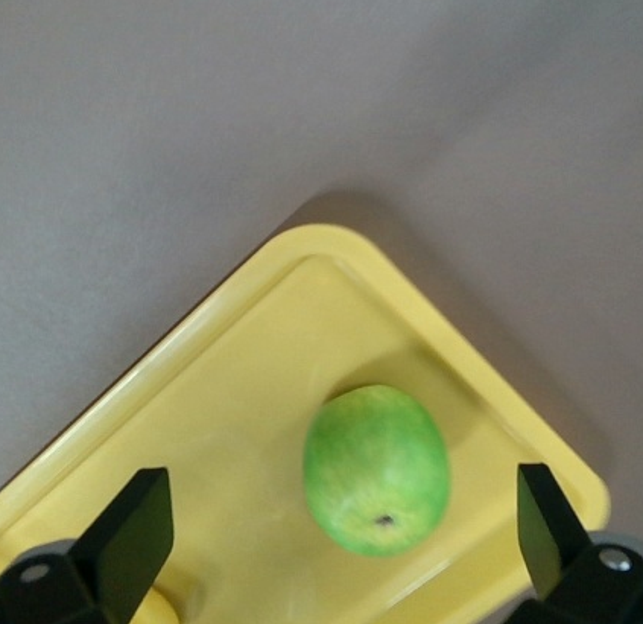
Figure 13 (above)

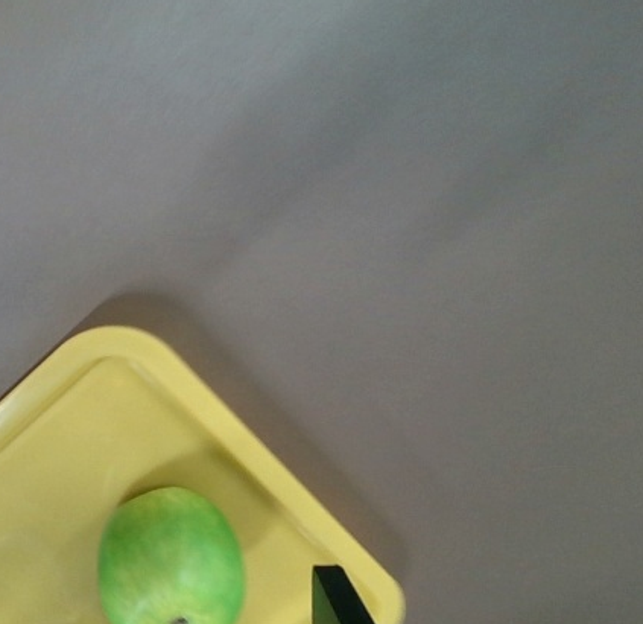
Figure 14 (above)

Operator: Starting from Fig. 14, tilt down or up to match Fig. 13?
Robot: down
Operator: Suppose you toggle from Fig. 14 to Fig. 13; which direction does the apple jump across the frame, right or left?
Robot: right
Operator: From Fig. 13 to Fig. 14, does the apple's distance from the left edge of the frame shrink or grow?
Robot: shrink
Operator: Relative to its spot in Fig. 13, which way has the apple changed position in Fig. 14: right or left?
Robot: left
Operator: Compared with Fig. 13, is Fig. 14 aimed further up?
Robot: yes
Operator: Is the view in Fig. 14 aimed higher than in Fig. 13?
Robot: yes
